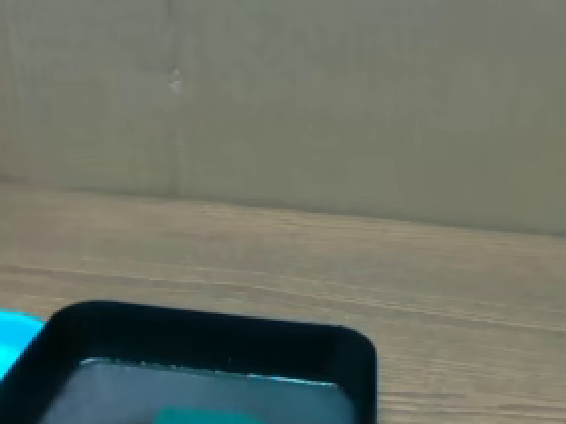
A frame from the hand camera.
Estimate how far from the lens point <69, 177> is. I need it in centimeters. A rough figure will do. 65 cm from the camera.
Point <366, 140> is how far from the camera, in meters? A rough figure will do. Roughly 0.59 m from the viewpoint.
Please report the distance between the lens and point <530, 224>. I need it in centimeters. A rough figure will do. Around 61 cm.
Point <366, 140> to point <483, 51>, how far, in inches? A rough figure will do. About 5 in, straight-line.
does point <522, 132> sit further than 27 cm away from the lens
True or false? True.
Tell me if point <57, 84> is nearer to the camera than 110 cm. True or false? True.
